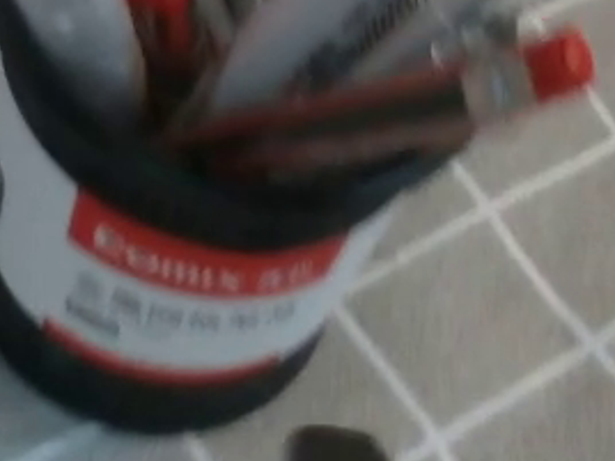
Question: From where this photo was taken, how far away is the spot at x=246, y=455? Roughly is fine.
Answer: 29 cm

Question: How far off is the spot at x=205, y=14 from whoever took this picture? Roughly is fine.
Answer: 24 cm

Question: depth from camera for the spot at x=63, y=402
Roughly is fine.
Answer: 28 cm

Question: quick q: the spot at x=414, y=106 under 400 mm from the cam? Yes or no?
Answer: Yes

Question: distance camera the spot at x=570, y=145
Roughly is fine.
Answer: 36 cm

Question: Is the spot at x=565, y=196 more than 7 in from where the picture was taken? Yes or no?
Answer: Yes

